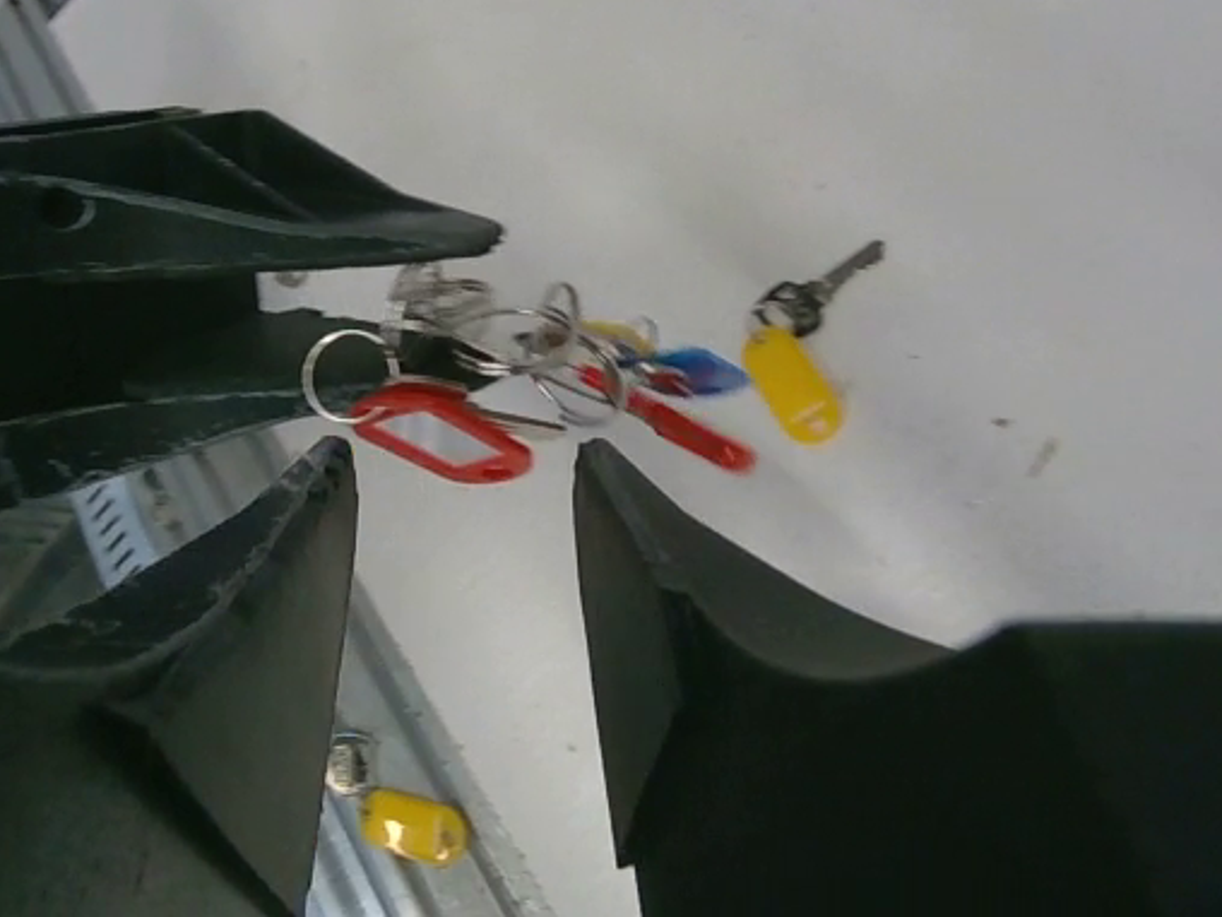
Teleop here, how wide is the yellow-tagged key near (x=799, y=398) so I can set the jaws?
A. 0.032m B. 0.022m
B
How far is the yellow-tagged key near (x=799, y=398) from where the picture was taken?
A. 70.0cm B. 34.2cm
B
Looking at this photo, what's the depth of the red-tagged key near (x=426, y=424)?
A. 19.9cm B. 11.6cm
A
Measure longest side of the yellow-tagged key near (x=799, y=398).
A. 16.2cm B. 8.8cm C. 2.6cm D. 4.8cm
D
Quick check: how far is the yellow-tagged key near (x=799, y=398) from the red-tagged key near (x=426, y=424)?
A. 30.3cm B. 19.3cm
B
